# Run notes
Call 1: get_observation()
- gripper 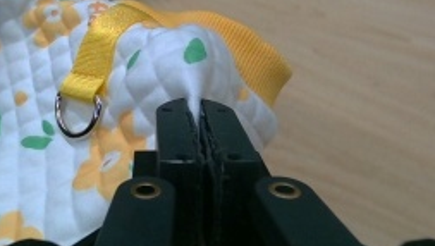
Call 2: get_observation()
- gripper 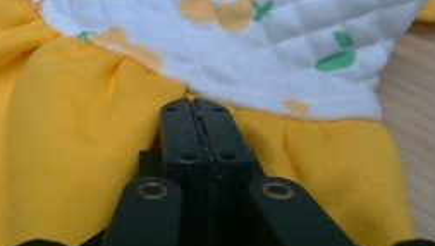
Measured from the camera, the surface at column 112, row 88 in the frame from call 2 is 9.7 cm away.
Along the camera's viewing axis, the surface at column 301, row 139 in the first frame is 25.8 cm out.
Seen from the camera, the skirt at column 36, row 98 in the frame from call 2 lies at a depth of 8.9 cm.
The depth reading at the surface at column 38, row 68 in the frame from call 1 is 15.3 cm.
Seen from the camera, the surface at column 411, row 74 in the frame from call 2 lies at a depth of 14.5 cm.
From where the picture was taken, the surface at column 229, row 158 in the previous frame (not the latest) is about 7.6 cm away.
